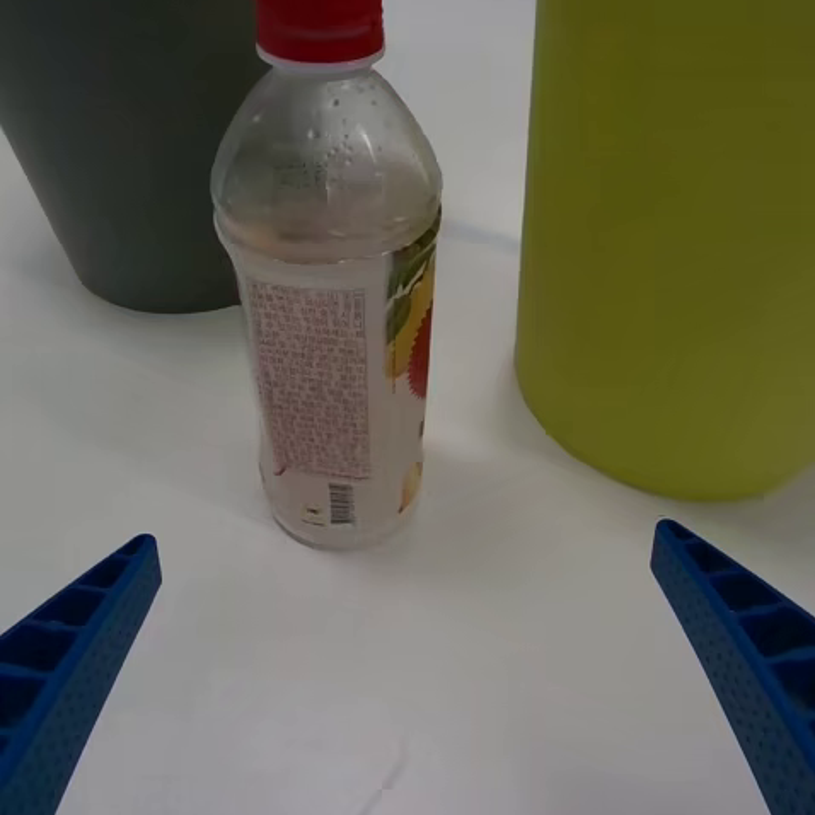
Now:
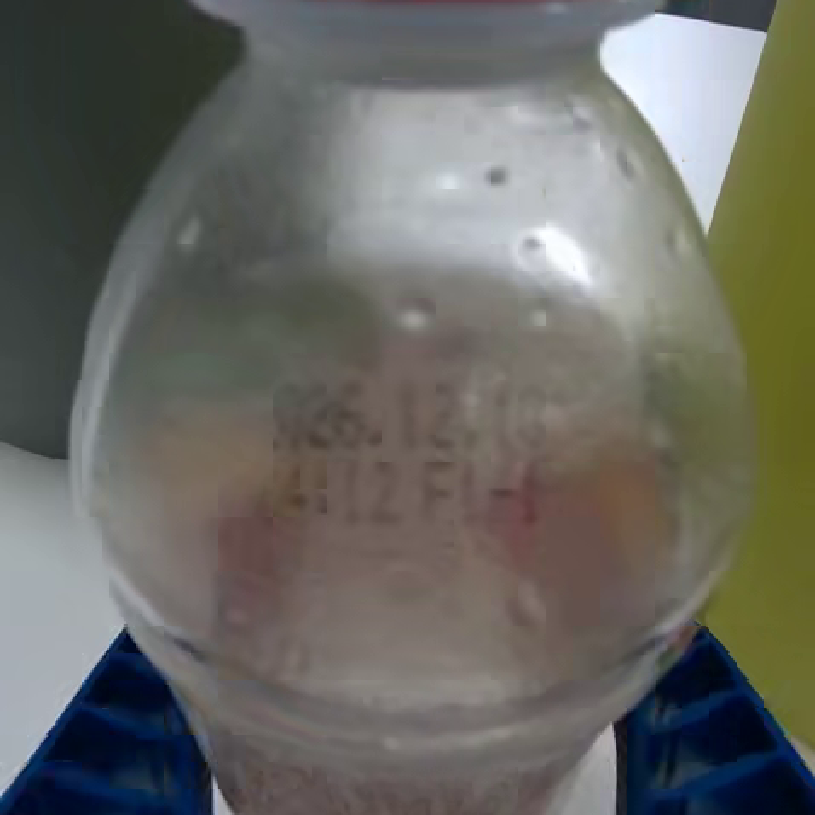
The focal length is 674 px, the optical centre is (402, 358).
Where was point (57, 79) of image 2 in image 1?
[154, 63]
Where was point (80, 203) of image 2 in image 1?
[164, 134]
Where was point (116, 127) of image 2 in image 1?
[185, 89]
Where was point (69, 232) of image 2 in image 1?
[156, 152]
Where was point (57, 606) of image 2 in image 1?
[144, 386]
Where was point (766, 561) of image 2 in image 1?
[552, 338]
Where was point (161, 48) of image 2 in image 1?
[209, 45]
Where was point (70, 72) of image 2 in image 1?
[161, 59]
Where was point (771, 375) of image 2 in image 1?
[537, 220]
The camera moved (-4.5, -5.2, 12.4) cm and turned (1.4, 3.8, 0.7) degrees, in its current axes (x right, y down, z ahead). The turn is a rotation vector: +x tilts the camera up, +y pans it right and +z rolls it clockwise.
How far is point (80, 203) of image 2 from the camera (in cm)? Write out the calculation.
Same point in image 1: (164, 134)
Lens distortion: small
Without the rotation = (164, 134) rotated by (-1.4, -3.8, -0.7) degrees = (112, 150)
Parallax in y = 150 - 203 = -53 px
Pixels from centre = 150 - 358 = -208 px
Depth = (focal length * move down - pixels from centre * move ahead) / parallax = (674 * (-5.2) - (-208) * 12.4) / (-53) = (-3504.8 - (-2579.2)) / (-53) = -925.6 / (-53) = 17.5 cm
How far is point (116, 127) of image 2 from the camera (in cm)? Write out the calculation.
Same point in image 1: (185, 89)
Lens distortion: small
Without the rotation = (185, 89) rotated by (-1.4, -3.8, -0.7) degrees = (134, 105)
Parallax in y = 105 - 127 = -22 px
Pixels from centre = 105 - 358 = -253 px
Depth = (focal length * move down - pixels from centre * move ahead) / parallax = (674 * (-5.2) - (-253) * 12.4) / (-22) = (-3504.8 - (-3137.2)) / (-22) = -367.6 / (-22) = 16.7 cm
